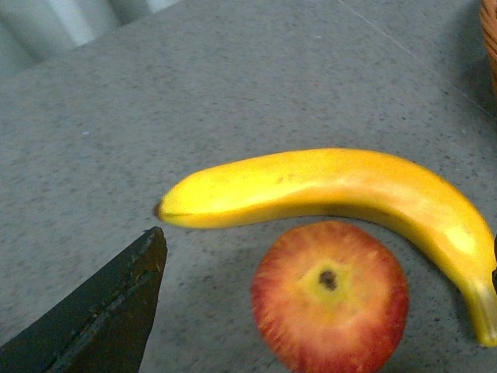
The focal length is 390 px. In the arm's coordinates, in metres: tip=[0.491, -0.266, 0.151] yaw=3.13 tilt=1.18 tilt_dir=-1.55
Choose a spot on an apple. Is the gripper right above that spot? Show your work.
Apple: at (328, 297)
Spot straight below the gripper: (321, 302)
Offset right in the image ≈ 0.003 m
Offset up in the image ≈ 0.001 m
Image right, in the arm's axes = (cos(yaw), sin(yaw)) = (cos(3.13), sin(3.13)) = (-1.000, 0.012)
Image up, in the arm's axes = (-sin(yaw), cos(yaw)) = (-0.012, -1.000)
Move = offset right × image right + offset up × image up = 0.003 × (-1.000, 0.012) + 0.001 × (-0.012, -1.000) = (-0.003, -0.001) m
Goal = tip + move = (0.491, -0.266) + (-0.003, -0.001) = (0.488, -0.267) m
Length of the move = √((-0.003)² + (-0.001)²) = 0.003 m
Lined up (within 0.02 m)? 0.003 < 0.02, so yes
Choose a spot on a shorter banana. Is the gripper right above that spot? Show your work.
Shorter banana: at (337, 188)
Spot straight below the gripper: (321, 302)
Offset right in the image ≈ 0.011 m
Offset up in the image ≈ 0.065 m
Image right, in the arm's axes = (cos(yaw), sin(yaw)) = (cos(3.13), sin(3.13)) = (-1.000, 0.012)
Image up, in the arm's axes = (-sin(yaw), cos(yaw)) = (-0.012, -1.000)
Move = offset right × image right + offset up × image up = 0.011 × (-1.000, 0.012) + 0.065 × (-0.012, -1.000) = (-0.012, -0.065) m
Goal = tip + move = (0.491, -0.266) + (-0.012, -0.065) = (0.479, -0.331) m
Length of the move = √((-0.012)² + (-0.065)²) = 0.066 m
Lined up (within 0.02 m)? 0.066 ≥ 0.02, so no
